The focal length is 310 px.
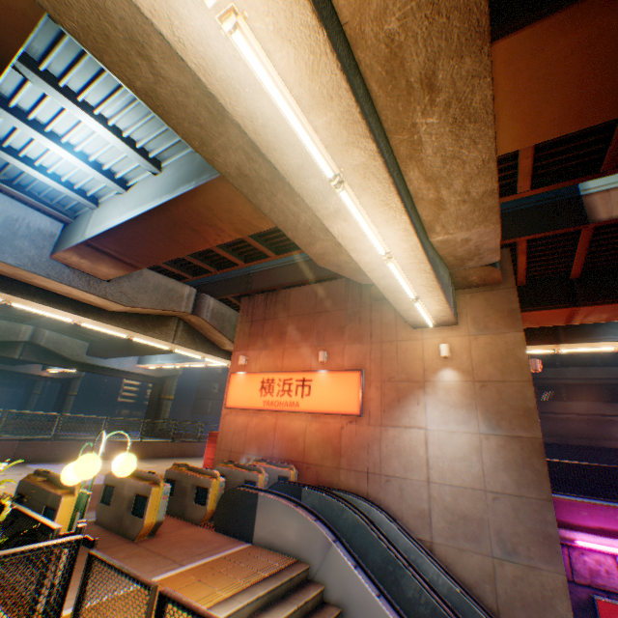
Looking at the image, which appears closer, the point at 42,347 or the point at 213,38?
the point at 213,38

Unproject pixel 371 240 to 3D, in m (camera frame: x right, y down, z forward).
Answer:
(1.27, -1.38, 6.28)

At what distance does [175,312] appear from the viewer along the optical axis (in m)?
15.8

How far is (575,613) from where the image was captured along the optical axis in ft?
32.0

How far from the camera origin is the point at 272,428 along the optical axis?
12.9 metres

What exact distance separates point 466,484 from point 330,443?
4494mm

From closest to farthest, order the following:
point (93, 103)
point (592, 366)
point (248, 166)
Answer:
point (248, 166) < point (93, 103) < point (592, 366)

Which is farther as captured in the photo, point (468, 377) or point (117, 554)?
point (468, 377)

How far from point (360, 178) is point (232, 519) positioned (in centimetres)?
803

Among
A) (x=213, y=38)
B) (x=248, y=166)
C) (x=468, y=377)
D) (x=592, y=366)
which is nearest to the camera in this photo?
(x=213, y=38)

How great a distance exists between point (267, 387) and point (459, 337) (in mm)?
7914

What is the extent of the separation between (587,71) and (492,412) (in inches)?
321

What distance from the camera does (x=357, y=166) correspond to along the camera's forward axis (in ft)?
15.0

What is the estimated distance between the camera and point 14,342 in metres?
27.9

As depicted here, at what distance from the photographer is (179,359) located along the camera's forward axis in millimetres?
31984

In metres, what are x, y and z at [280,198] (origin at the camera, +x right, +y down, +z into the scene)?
(-0.58, -2.24, 6.27)

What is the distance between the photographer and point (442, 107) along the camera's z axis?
14.1 feet

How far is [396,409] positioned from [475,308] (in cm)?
436

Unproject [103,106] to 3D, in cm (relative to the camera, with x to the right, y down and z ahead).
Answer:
(-481, -474, 724)

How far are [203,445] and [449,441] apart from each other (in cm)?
1855

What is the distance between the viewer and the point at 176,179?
8109 millimetres

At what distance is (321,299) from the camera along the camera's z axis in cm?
1391
